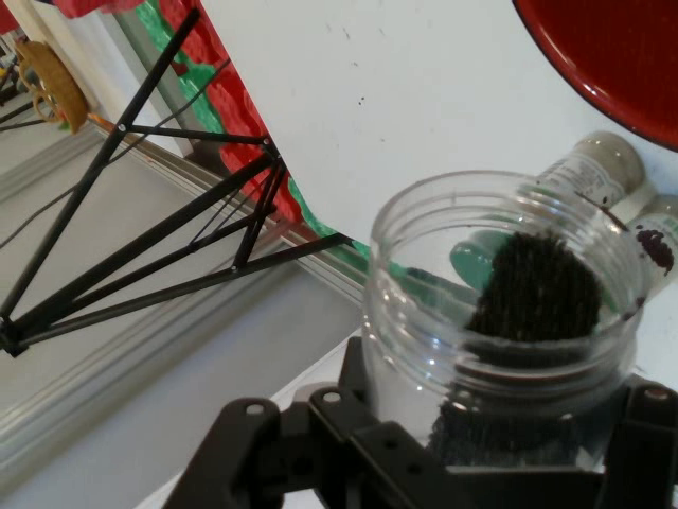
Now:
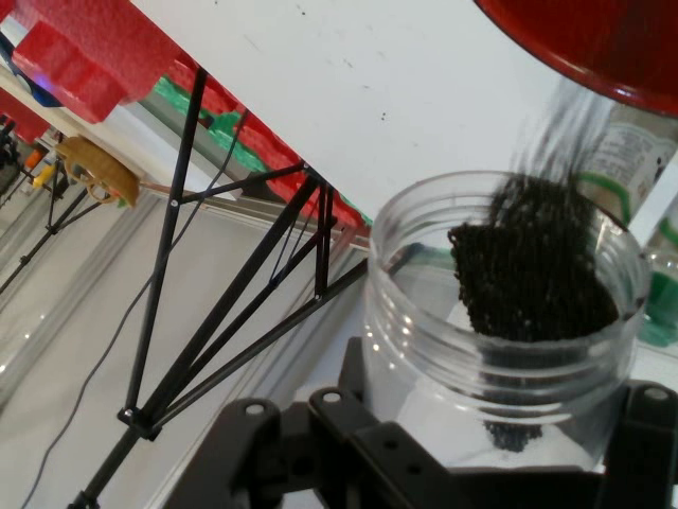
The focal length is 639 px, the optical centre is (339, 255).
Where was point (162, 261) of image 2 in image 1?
[89, 180]
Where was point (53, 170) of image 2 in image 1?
[4, 74]
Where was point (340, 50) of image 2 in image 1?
[343, 17]
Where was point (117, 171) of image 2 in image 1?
[71, 91]
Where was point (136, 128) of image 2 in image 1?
[107, 51]
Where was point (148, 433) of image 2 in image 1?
[14, 347]
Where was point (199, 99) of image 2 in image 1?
[182, 39]
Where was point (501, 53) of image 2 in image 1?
[495, 61]
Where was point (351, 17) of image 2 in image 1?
out of view
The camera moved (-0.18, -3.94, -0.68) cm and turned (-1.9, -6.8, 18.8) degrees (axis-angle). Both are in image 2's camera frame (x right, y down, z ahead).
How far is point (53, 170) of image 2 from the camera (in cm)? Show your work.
In image 1: (4, 74)
Lens distortion: small
With the camera's turn undone = (4, 74) rotated by (1.9, 6.8, -18.8) degrees = (52, 163)
Shift in y = 163 − 170 = -7 px, too small to triangulate
Depth ≈ 358.4 cm
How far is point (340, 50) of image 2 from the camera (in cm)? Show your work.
In image 1: (343, 17)
Lens distortion: small
With the camera's turn undone = (343, 17) rotated by (1.9, 6.8, -18.8) degrees = (337, -8)
Shift in y = -8 − 50 = -58 px
Pixels from centre = -8 − 255 = -263 px
Depth = (focal length × move down − pixels from centre × move ahead) ÷ shift = (639 × (-3.94) − (-263) × (-0.68)) ÷ (-58) = (-2517.66 − 178.84) ÷ (-58) = -2696.5 ÷ (-58) = 46.5 cm
